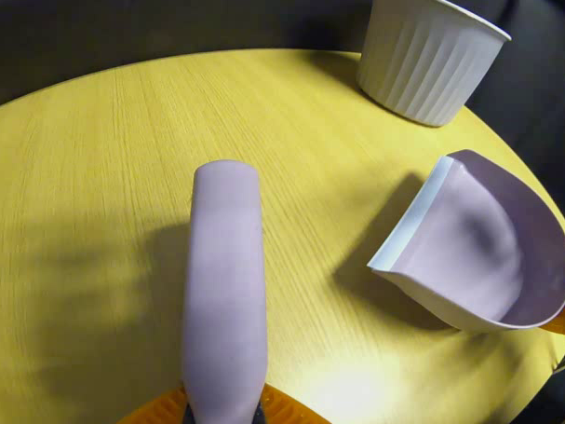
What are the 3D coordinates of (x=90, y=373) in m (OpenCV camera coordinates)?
(-0.126, 0.122, 0.142)

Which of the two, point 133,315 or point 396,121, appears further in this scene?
point 396,121

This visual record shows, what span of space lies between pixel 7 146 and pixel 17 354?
0.914ft

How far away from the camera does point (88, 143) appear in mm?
256

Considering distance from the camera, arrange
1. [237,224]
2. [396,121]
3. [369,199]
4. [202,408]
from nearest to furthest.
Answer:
[202,408] < [237,224] < [369,199] < [396,121]

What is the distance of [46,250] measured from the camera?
0.18 meters

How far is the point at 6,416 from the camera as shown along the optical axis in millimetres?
95

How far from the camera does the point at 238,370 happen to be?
0.09 metres

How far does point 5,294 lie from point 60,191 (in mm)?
119

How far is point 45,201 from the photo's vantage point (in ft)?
0.69

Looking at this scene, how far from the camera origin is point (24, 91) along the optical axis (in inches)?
11.54

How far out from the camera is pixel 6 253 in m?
0.17

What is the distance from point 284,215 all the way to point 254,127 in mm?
126

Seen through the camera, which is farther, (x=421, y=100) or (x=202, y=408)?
(x=421, y=100)

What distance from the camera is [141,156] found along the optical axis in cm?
25.8

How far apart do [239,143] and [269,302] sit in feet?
0.58

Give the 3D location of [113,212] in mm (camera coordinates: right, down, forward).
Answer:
(-138, -3, 217)

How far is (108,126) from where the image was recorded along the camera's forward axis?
27.5 cm

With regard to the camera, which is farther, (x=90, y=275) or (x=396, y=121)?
(x=396, y=121)

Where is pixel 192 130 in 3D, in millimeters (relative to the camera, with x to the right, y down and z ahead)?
(-89, -97, 288)

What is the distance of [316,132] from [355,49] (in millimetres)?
343

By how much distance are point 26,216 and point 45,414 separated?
197 mm

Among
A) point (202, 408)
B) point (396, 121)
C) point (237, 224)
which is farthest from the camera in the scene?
point (396, 121)
